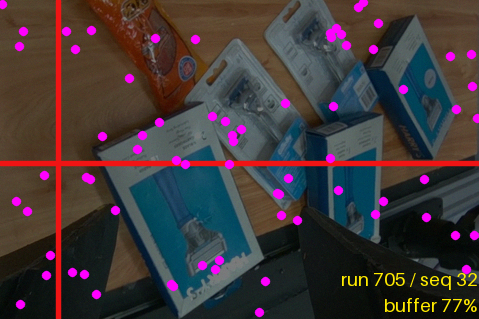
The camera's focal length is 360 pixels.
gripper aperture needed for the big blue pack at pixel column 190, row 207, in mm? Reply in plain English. The span of the big blue pack at pixel column 190, row 207 from edge to edge is 116 mm.
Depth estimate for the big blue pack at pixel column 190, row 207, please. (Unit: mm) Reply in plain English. From the viewpoint of this photo, the big blue pack at pixel column 190, row 207 is 353 mm away.
